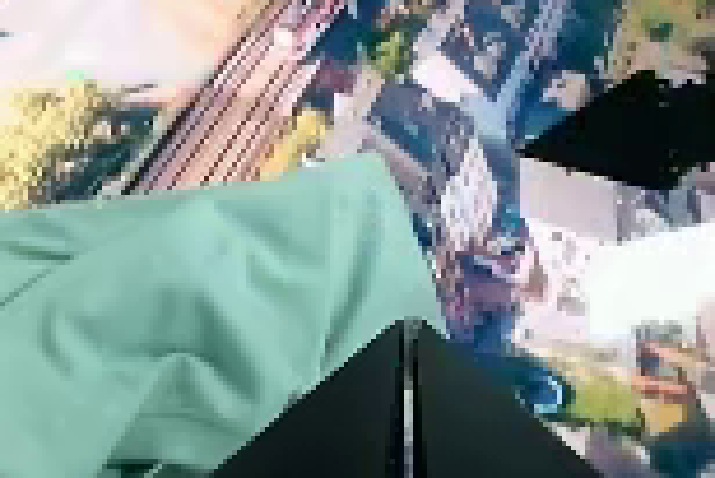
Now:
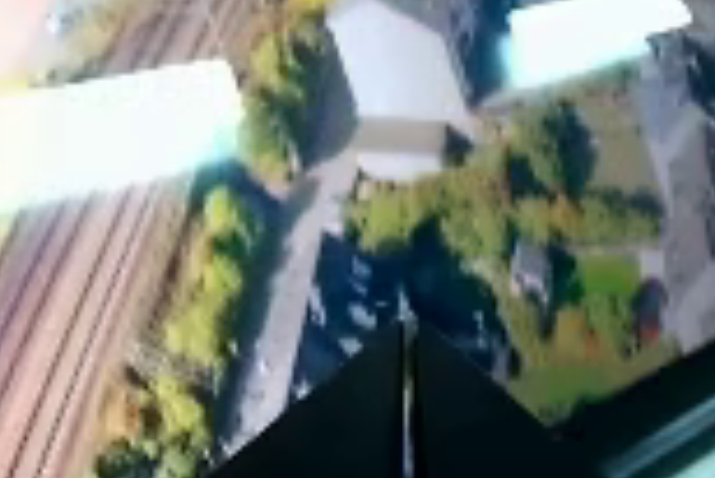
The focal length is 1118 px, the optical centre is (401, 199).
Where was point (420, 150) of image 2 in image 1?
hidden
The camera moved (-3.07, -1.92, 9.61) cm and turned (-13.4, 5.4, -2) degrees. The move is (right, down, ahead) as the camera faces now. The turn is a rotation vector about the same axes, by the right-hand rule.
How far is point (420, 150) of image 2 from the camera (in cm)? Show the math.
Match in image 1: hidden, so can't triangulate
Depth by eye ≈ 59.9 cm
